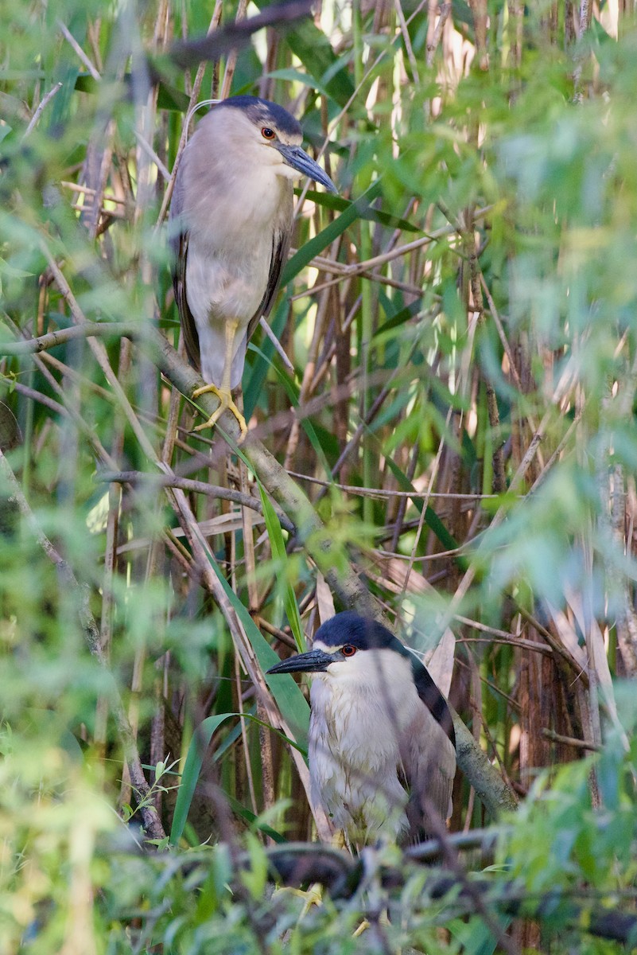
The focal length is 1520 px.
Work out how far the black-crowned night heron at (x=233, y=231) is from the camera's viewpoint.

6.0ft

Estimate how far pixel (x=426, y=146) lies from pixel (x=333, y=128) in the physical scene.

2.1ft

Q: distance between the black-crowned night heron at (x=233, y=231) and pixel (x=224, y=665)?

1.7ft

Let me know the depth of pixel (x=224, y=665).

5.5ft

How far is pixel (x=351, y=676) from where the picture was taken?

5.4ft

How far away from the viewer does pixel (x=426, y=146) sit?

3.6ft

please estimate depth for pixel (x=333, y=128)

5.7ft

